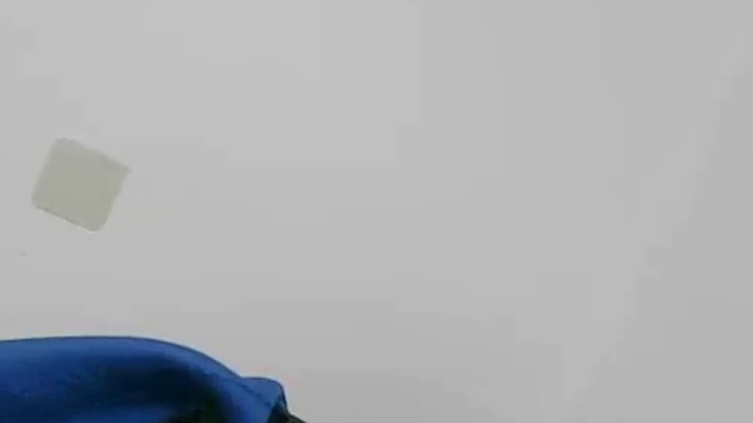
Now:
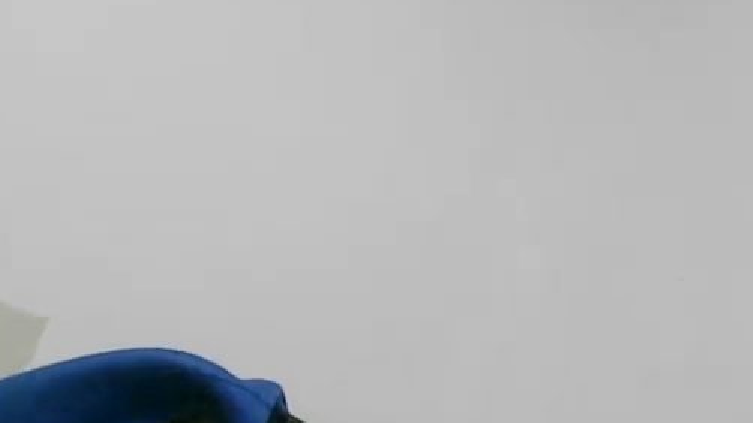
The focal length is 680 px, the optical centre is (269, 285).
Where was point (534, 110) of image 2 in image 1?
out of view
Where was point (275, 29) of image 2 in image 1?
out of view
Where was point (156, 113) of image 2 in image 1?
out of view
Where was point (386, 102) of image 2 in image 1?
out of view
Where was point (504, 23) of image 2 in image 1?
out of view
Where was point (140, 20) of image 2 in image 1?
out of view
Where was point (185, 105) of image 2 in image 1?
out of view
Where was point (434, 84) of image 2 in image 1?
out of view
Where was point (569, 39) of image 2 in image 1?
out of view
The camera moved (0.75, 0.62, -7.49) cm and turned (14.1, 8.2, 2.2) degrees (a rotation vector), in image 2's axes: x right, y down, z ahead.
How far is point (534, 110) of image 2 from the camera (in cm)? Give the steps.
Same point in image 1: out of view, so can't triangulate
Estimated depth: about 43.5 cm
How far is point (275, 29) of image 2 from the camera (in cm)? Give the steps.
Same point in image 1: out of view, so can't triangulate
Estimated depth: about 43.2 cm
